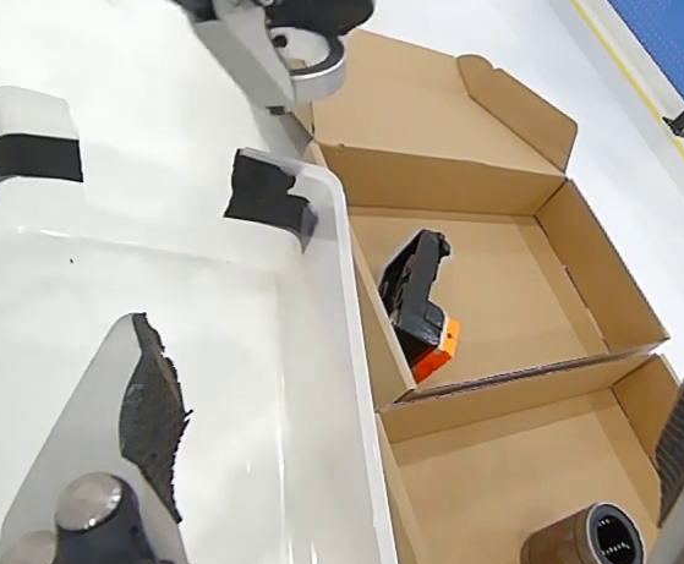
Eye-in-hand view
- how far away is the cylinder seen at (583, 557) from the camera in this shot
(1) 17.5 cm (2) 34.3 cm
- (2)
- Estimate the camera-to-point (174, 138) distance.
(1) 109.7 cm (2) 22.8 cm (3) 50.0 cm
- (3)
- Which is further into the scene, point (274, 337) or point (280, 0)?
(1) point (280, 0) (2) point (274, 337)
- (2)
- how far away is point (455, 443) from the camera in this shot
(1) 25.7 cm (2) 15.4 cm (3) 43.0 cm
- (3)
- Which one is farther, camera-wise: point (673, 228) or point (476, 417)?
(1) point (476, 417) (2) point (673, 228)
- (2)
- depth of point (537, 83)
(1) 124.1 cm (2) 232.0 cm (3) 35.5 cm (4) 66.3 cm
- (2)
